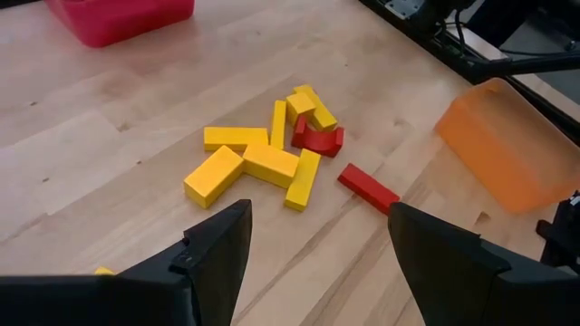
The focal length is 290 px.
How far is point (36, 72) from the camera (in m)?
0.34
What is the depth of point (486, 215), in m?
0.40
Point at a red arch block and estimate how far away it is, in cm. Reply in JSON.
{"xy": [321, 141], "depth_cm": 38.0}
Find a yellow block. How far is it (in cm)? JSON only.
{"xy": [214, 176], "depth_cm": 30.2}
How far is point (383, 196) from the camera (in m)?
0.35
